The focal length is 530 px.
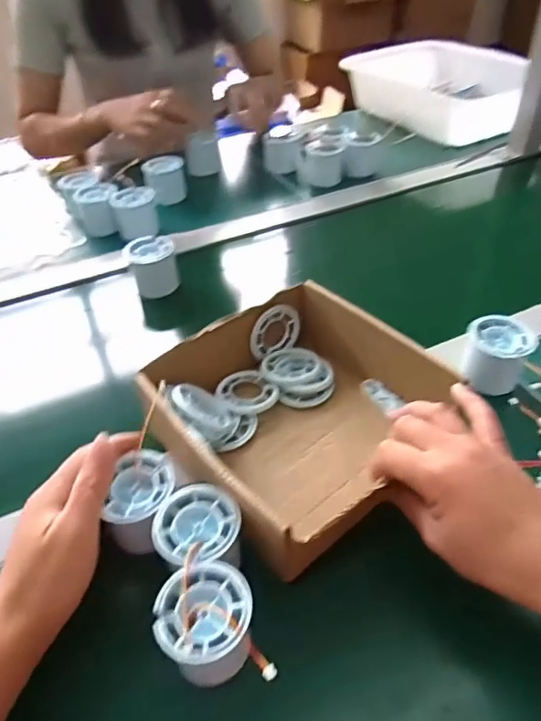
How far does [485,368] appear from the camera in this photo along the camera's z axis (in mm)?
471

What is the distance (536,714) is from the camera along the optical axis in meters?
0.361

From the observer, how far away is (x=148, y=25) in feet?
2.849

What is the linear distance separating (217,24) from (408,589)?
94.9 centimetres

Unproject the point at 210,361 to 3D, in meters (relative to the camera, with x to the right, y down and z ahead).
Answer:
(-0.053, 0.001, 0.471)

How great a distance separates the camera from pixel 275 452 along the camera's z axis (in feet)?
1.467

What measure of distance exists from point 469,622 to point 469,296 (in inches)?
31.09

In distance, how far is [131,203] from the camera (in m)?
0.691

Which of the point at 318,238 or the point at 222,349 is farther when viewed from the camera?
the point at 318,238

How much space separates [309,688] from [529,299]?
0.840 metres

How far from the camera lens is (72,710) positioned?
32.2cm

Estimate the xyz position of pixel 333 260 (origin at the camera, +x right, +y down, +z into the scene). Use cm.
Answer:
(13.8, -21.9, 117.0)

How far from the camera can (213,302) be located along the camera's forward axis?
4.147 feet

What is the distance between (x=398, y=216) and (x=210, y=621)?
3.022 ft

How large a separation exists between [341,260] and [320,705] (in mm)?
917

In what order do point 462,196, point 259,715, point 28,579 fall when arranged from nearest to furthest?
1. point 28,579
2. point 259,715
3. point 462,196

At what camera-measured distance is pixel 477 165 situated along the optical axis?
33.99 inches

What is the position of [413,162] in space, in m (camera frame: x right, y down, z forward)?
(0.247, -0.343, 0.918)

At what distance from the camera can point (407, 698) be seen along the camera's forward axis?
1.272 ft

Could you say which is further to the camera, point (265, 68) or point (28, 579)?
point (265, 68)

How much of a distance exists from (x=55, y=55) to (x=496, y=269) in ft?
2.849

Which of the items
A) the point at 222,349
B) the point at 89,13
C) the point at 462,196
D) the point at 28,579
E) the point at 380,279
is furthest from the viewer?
the point at 380,279
